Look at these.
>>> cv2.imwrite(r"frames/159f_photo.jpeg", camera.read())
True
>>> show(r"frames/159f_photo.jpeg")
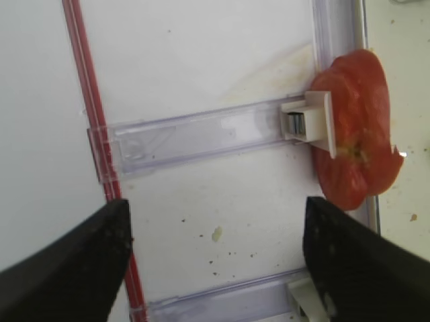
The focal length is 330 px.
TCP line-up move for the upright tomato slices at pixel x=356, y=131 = 3 inches to the right / 0 inches up
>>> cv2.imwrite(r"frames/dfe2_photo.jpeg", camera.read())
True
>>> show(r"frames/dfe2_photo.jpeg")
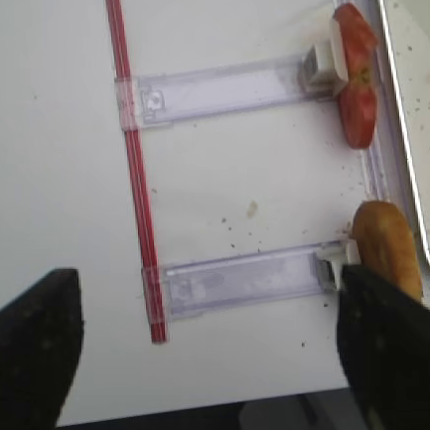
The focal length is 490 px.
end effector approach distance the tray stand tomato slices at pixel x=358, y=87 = 8 inches
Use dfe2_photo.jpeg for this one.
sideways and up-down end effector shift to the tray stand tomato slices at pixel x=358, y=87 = 4 inches to the right / 1 inch up
